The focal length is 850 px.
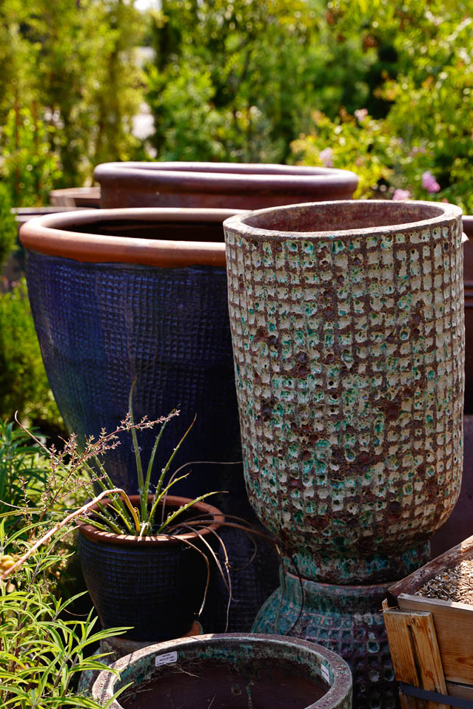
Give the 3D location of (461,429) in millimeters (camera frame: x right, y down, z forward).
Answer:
(501, 168, 1869)

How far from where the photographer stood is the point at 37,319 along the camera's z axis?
2.47 m

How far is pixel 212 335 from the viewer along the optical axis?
2145 mm

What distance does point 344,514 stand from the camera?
67.8 inches

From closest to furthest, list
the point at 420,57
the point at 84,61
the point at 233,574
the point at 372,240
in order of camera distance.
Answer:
the point at 372,240 < the point at 233,574 < the point at 420,57 < the point at 84,61

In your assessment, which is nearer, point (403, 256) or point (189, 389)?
point (403, 256)

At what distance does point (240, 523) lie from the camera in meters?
2.34

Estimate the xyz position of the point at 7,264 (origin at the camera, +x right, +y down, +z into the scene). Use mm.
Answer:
(-1502, -592, 5610)

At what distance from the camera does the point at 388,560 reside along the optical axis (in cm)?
187

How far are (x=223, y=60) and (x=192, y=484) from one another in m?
9.65

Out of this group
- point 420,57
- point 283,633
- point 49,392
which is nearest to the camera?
point 283,633

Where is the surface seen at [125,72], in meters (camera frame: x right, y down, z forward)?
(-1.37, -3.49, 10.59)

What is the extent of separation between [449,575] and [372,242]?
2.43ft

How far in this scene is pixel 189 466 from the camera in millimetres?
2262

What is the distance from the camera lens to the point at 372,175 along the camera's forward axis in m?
6.06

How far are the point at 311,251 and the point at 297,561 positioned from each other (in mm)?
727

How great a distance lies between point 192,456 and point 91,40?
896 centimetres

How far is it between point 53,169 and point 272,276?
7.09 meters

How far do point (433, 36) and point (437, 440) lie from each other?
5.01 metres

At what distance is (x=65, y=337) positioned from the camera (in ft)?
7.46

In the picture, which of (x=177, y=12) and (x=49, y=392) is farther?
(x=177, y=12)

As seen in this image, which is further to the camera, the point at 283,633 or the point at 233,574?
the point at 233,574

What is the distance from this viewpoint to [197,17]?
35.8ft
